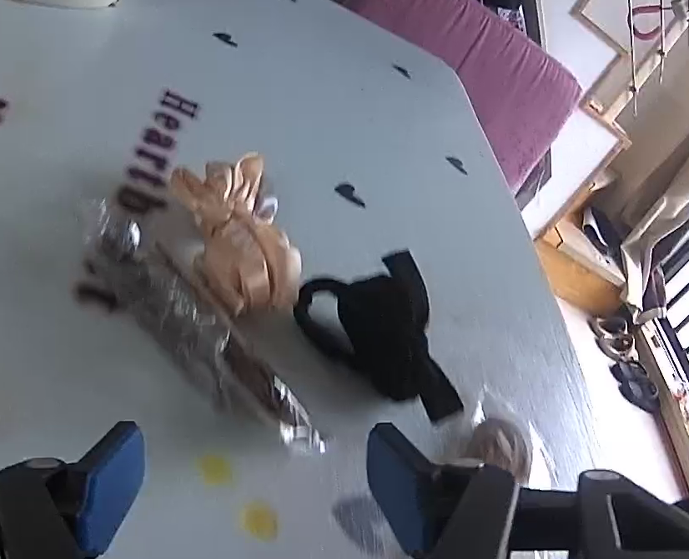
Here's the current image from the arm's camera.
Give the depth of the spot at [167, 511] relative to the camera. Tell me briefly.
=> Maybe 20.7 cm.
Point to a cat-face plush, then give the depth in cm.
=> I'd need a view that shows the cat-face plush, and this one doesn't.
Point to a black scrunchie, then give the depth in cm.
=> [374, 319], 31.0 cm
If I'm looking through this camera, how far away is the tan bow? Tell me briefly.
=> Somewhere near 28.6 cm.
Next, the distance between the spot at [200, 446] and the spot at [649, 58]. Tell me briefly.
=> 215.2 cm
